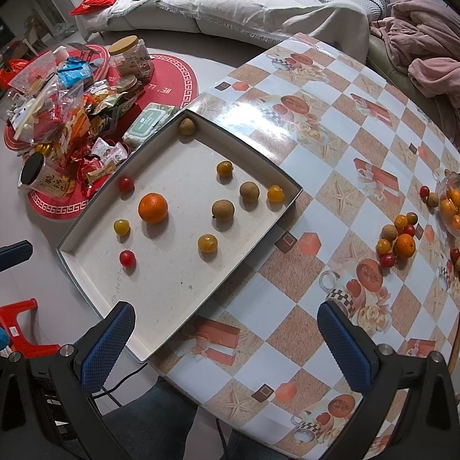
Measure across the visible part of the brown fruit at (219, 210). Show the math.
Actual size ≈ 2.7 cm
Opposite edges: (211, 210), (234, 210)
Size in the image = 234 − 211 = 23 px
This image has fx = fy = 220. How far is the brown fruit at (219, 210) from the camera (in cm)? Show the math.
Distance from the camera = focal length × actual size ÷ size in the image = 220 × 2.7 ÷ 23 = 25.8 cm
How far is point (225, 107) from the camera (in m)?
0.314
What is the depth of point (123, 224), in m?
0.265
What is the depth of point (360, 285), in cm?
25.3
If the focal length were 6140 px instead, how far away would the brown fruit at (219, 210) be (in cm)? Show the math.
Distance from the camera = focal length × actual size ÷ size in the image = 6140 × 2.7 ÷ 23 = 720.8 cm
